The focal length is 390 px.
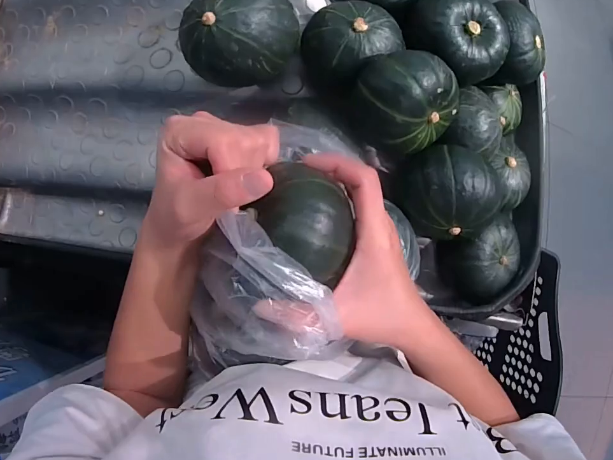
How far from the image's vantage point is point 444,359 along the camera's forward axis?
265 millimetres

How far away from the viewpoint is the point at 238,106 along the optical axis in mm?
372

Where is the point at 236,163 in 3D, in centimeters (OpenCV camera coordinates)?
(-3.6, -3.5, 20.1)

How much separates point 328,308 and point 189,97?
267mm

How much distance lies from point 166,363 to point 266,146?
7.83 inches

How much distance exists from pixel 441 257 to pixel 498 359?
31.39 inches

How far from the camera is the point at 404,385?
266mm

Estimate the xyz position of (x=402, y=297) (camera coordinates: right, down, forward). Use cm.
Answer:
(6.2, 4.3, 24.6)

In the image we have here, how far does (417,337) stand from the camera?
0.831 ft

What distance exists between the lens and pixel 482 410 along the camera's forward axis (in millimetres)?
278

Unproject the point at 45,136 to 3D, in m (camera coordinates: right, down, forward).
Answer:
(-0.307, -0.122, 0.382)

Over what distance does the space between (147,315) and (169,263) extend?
5.1cm

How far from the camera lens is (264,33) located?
0.898ft

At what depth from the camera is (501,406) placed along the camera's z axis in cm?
29.8

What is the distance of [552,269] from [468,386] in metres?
0.815

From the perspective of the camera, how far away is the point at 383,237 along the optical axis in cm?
23.1

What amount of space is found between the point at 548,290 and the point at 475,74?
2.692 feet

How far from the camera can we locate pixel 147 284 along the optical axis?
10.68 inches
